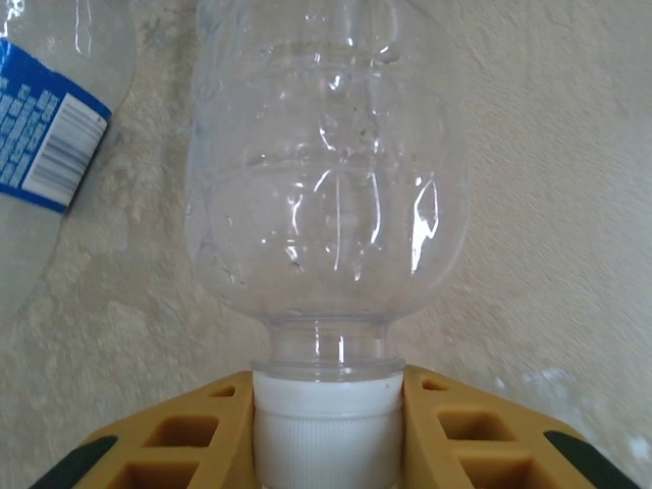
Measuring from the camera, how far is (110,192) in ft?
0.484

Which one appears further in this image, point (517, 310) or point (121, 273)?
point (121, 273)

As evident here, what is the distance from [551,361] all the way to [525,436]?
2.05 inches

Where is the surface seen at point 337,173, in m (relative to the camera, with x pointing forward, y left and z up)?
(0.079, -0.003, 0.013)

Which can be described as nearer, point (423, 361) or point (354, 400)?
point (354, 400)

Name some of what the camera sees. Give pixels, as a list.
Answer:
- clear bottle (326, 183)

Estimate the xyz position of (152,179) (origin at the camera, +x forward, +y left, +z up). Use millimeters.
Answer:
(145, 62, 23)

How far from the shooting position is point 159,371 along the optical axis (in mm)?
129

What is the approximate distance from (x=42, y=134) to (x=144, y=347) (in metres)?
0.075

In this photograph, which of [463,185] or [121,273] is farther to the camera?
[121,273]

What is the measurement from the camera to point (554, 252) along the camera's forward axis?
0.111 m

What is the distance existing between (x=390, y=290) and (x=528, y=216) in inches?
2.32

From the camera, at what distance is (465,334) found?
0.367 ft

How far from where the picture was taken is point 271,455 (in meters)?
0.074

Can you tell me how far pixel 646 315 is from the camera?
10.3 cm

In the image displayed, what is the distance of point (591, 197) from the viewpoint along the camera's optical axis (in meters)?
0.112

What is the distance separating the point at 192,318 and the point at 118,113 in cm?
8.7

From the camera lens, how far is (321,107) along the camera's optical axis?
0.081 meters
